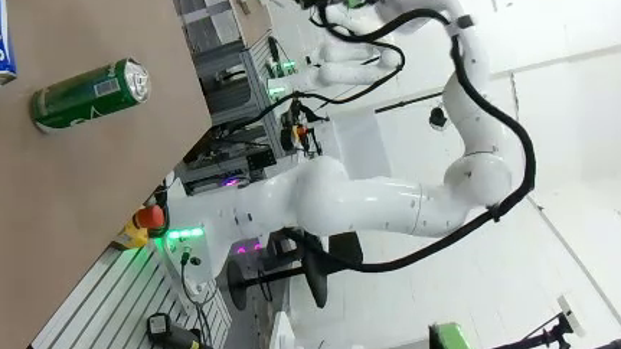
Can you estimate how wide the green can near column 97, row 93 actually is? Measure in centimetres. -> Looks like 4.8 cm.
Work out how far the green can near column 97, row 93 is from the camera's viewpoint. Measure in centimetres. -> That's 51.1 cm.
